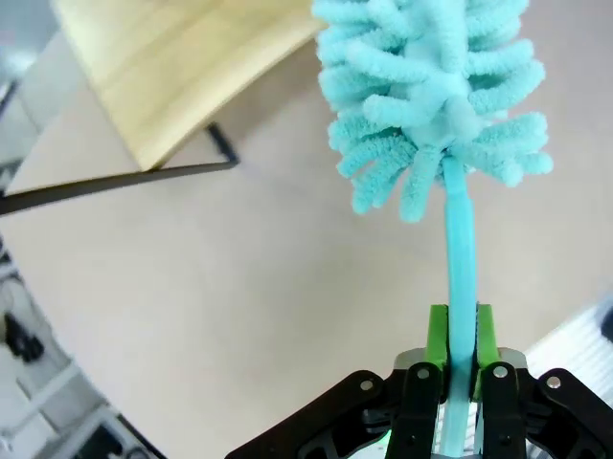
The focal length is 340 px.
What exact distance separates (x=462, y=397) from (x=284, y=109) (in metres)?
0.287

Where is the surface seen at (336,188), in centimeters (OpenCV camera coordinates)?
(2.3, -5.9, 34.1)

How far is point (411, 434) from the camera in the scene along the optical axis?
0.083 meters

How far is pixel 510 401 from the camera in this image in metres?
0.084

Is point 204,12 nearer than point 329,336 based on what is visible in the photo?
Yes

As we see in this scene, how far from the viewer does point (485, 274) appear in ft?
1.344

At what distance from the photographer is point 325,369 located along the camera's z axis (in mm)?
378

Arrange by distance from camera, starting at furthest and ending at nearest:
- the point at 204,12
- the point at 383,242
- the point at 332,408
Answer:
the point at 383,242, the point at 204,12, the point at 332,408

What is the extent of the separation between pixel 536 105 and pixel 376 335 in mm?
381

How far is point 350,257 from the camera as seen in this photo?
1.181 ft

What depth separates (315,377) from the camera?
1.235ft

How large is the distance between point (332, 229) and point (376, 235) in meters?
0.050

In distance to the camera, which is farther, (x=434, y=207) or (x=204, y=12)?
(x=434, y=207)

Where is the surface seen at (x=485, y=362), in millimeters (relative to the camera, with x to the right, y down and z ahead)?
(60, 40, 105)

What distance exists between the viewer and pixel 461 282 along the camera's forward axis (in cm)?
11.7

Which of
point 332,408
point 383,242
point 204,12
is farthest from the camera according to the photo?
point 383,242

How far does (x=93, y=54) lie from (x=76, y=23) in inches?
1.81

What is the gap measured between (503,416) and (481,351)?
1.33 inches

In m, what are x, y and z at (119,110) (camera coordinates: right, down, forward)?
(-0.181, -0.128, 0.270)

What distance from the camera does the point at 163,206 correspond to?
301 millimetres

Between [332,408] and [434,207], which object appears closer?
[332,408]

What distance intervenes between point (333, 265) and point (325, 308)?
0.157 feet

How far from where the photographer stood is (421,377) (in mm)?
101
